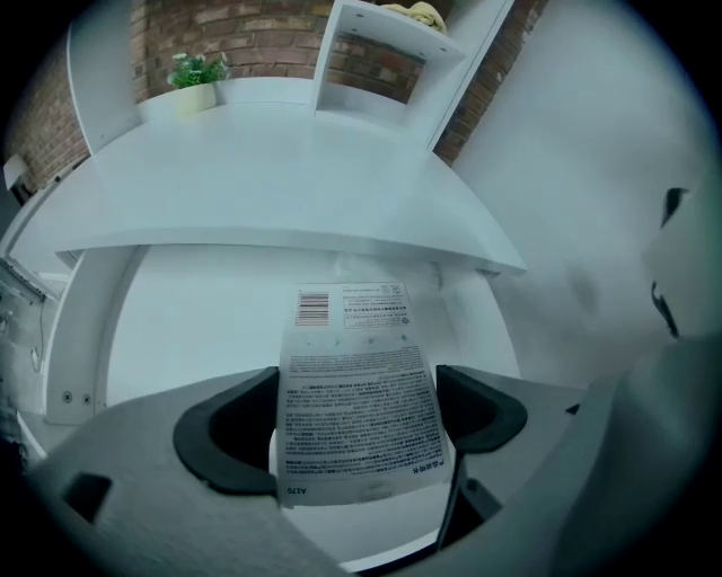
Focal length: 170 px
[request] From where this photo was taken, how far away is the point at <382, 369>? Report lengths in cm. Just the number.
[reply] 8.0
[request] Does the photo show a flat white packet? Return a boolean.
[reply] True
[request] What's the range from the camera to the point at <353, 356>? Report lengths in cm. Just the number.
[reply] 8.3
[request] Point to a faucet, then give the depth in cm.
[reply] Can't see any faucet.
